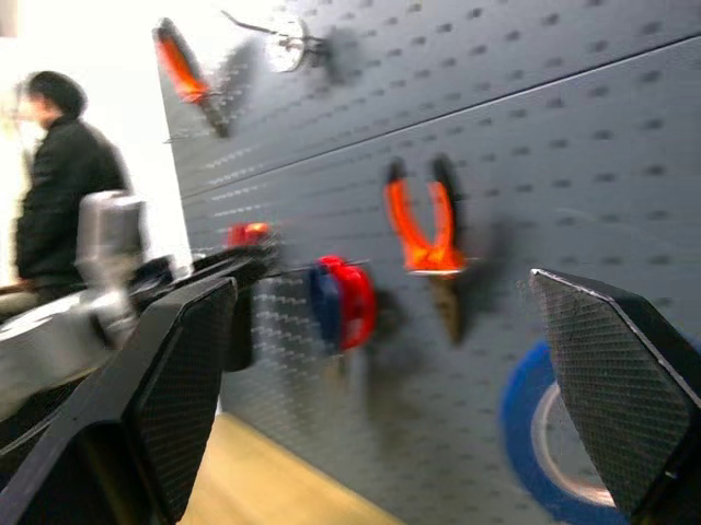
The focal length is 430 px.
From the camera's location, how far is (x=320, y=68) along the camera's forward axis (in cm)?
42.1

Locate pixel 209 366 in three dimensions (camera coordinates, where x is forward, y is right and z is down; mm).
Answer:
(84, -26, 20)

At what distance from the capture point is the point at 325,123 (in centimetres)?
43.1

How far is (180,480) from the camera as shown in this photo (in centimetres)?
6.9

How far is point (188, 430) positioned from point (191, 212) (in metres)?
0.731

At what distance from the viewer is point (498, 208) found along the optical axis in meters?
0.301

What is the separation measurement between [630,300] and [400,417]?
0.386m

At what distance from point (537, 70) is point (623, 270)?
13.3 cm

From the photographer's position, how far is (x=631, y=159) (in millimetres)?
239

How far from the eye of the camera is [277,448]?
62.0 centimetres

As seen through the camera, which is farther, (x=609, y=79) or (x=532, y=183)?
(x=532, y=183)

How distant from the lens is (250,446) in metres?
0.633

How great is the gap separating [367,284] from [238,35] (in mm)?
357

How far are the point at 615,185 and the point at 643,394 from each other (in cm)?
22.0

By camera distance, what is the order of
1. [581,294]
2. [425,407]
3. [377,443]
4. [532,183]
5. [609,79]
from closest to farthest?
1. [581,294]
2. [609,79]
3. [532,183]
4. [425,407]
5. [377,443]

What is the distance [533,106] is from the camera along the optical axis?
27.1 centimetres

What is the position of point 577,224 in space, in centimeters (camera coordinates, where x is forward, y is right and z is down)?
(26.6, 14.4, -2.3)

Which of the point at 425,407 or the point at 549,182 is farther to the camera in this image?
the point at 425,407

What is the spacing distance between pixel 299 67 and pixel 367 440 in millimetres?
415

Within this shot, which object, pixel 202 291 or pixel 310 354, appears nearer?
pixel 202 291

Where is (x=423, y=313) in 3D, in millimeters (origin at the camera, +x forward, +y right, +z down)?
(375, 68, 44)

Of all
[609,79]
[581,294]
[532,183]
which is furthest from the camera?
[532,183]

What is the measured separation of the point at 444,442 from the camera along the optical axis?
39.3 cm
